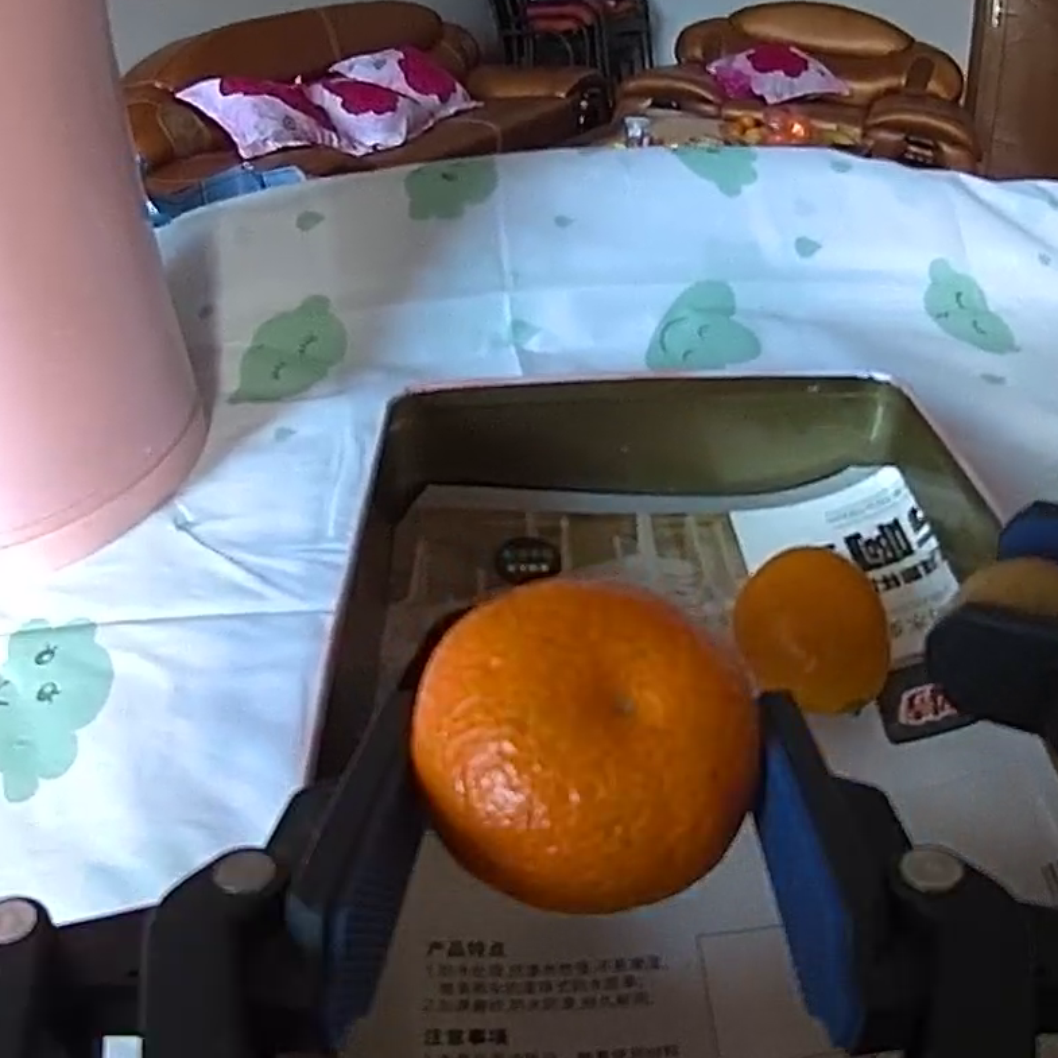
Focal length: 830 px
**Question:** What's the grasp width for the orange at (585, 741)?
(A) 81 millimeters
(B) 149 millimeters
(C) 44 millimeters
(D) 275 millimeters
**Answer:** C

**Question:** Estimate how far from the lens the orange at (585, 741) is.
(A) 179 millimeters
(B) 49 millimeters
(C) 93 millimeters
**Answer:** C

